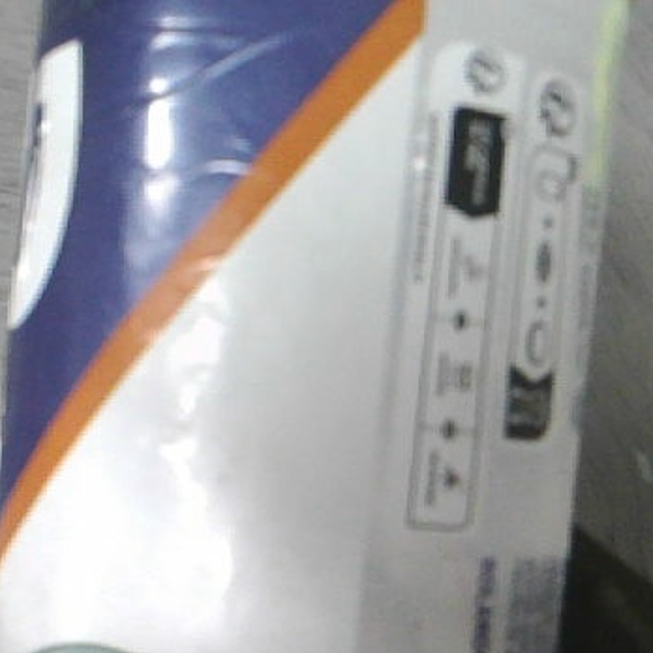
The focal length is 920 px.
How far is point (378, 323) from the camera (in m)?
0.076
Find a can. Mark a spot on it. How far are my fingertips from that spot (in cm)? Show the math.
Where the fingertips would meet: pixel (269, 592), depth: about 11.7 cm
Can: pixel (308, 271), depth: about 7.4 cm
Ahead = object depth - fingertip depth = 7.4 - 11.7 = -4.3 cm
Right of the fingertips: about 0.2 cm
Down from the fingertips: about -3.7 cm
Straight-line distance = sqrt(ahead^2 + right^2 + down^2) = sqrt((-4.3)^2 + 0.2^2 + (-3.7)^2) = 5.7 cm
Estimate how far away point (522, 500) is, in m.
0.082
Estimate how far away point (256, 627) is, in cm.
7.4
